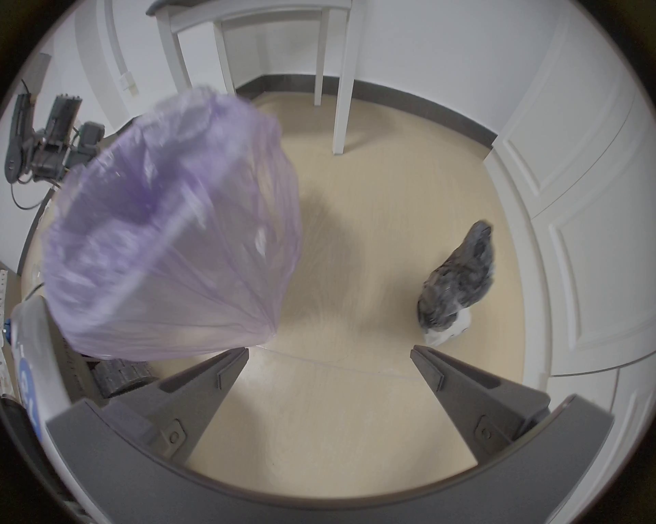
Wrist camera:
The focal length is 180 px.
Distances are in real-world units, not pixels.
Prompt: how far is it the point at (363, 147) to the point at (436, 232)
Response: Around 33 cm.

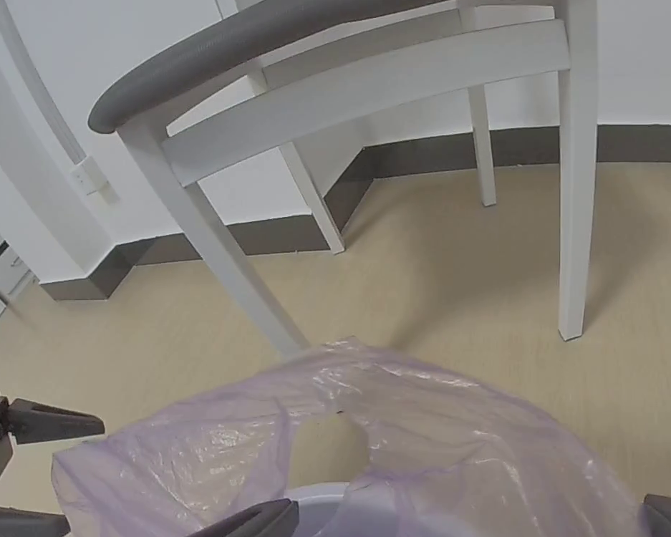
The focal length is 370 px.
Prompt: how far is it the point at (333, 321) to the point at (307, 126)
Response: Around 42 cm.

